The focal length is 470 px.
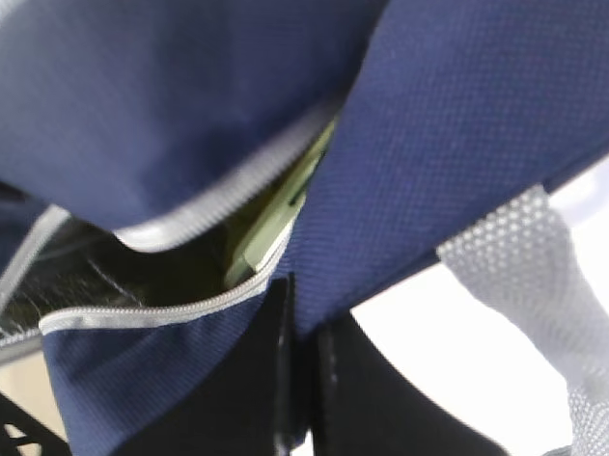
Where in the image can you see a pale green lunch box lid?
(273, 223)

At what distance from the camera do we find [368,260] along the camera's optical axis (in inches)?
3.74

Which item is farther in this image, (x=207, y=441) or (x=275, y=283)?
(x=275, y=283)

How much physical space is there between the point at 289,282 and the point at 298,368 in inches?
0.78

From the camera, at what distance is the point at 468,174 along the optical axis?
91 mm

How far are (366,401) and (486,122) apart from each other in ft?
0.19

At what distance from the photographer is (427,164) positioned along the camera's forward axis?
93 mm

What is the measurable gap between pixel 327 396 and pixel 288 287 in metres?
0.04

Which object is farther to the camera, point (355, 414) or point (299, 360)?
point (299, 360)

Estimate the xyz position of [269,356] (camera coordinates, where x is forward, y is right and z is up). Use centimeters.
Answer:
(8.2, -0.6, -2.2)

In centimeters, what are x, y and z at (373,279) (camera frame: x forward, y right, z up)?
(9.5, 1.4, -1.0)

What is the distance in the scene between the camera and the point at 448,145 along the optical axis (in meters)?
0.09

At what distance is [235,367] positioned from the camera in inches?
3.12

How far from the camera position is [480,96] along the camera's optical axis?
0.302 feet

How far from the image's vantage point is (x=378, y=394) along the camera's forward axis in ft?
0.23

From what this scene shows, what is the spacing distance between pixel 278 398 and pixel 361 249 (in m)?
0.04

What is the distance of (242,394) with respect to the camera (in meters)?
0.07

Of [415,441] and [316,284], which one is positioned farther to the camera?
[316,284]
